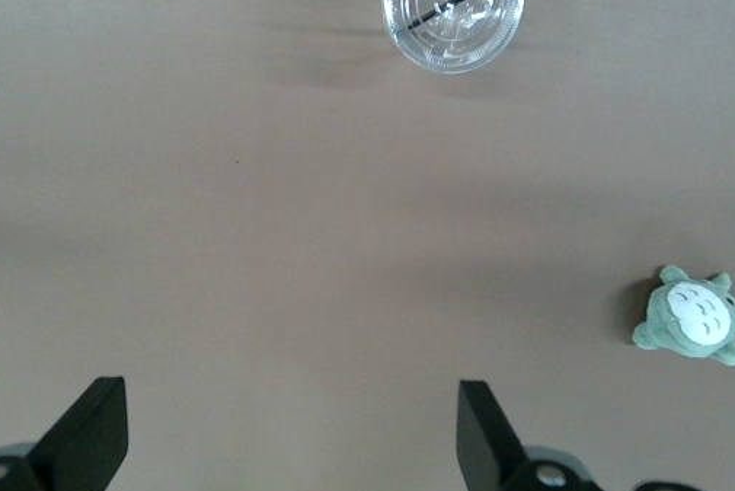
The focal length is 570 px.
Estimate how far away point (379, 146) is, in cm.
55.7
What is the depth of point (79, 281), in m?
0.582
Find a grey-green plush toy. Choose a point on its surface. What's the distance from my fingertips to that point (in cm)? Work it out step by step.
Where the fingertips would meet: pixel (298, 394), depth ≈ 16.4 cm
Grey-green plush toy: pixel (696, 318), depth ≈ 53.7 cm
Forward = object depth − fingertip depth = 53.7 − 16.4 = 37.3 cm
Right of the fingertips ≈ 35.8 cm
Down from the fingertips ≈ 6.5 cm
Distance = √(forward² + right² + down²) = √(37.3² + 35.8² + 6.5²) = 52.1 cm
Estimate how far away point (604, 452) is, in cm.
64.4
